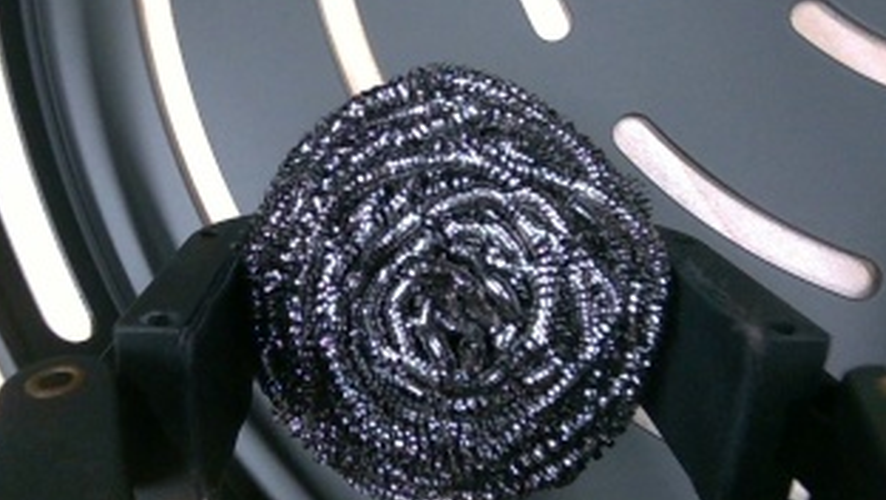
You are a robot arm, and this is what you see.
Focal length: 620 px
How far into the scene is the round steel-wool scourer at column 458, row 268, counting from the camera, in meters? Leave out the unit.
0.064
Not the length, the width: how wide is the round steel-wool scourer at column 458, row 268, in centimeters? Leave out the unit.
4.7
